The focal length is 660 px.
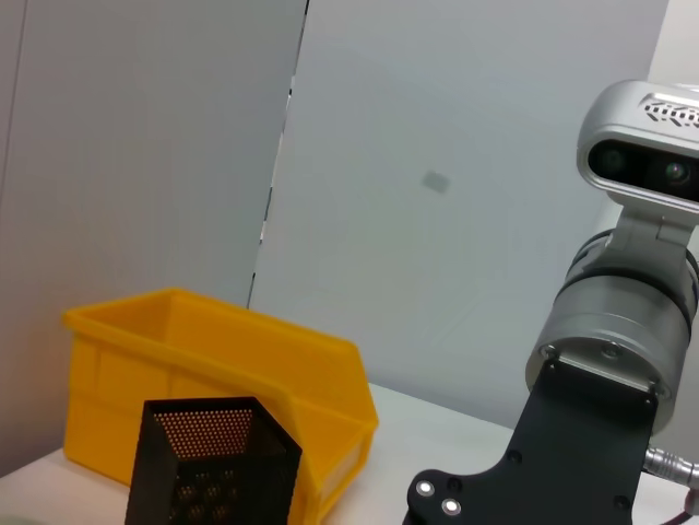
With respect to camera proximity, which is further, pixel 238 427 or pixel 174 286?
pixel 174 286

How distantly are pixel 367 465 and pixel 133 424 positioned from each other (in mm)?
226

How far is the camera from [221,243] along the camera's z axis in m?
0.755

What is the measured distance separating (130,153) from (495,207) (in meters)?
0.420

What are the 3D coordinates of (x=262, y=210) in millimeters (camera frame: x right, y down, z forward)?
(-99, -68, 830)

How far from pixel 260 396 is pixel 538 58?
52.7 centimetres

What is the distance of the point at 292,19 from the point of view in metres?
0.768

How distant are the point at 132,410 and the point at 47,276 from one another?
131 mm

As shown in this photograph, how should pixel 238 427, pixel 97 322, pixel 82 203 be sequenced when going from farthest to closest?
pixel 82 203 → pixel 97 322 → pixel 238 427

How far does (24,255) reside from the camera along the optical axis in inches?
19.45

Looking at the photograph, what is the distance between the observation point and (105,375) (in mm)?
481

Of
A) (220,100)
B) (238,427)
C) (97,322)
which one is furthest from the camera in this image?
(220,100)

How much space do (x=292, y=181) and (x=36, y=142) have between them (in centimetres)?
38.3

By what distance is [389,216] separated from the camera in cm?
81.1

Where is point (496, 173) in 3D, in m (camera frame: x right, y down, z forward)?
(0.181, -0.107, 0.778)

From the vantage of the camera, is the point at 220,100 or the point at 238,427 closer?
the point at 238,427

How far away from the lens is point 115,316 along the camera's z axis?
20.61 inches

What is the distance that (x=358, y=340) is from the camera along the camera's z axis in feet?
2.761

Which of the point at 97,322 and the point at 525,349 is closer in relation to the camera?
the point at 97,322

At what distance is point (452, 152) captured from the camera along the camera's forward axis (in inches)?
30.89

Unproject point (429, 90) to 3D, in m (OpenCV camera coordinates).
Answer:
(0.103, -0.204, 0.780)

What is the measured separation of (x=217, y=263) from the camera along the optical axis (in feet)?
2.492

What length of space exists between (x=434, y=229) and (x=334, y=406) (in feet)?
1.040
